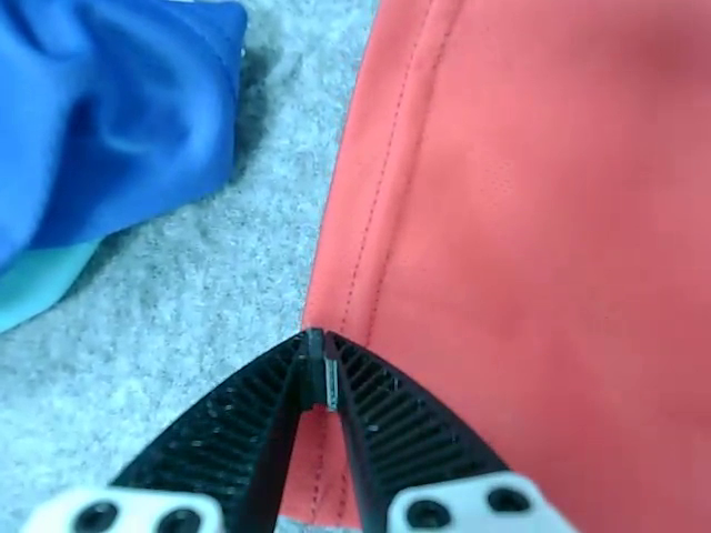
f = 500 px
Estimate the camera's range to the spot at 139,51. 0.100 m
Estimate the camera's range to the spot at 201,295. 0.134 m
Estimate the camera's range to the spot at 491,261. 0.128 m
Estimate the camera's range to the spot at 274,258. 0.133 m
Estimate the camera's range to the spot at 398,182. 0.126 m
Estimate the camera's range to the spot at 418,506. 0.075 m
Looking at this photo, what's the depth of the spot at 253,265? 0.134 m
From the spot at 398,182, how far is the spot at 418,506? 0.076 m
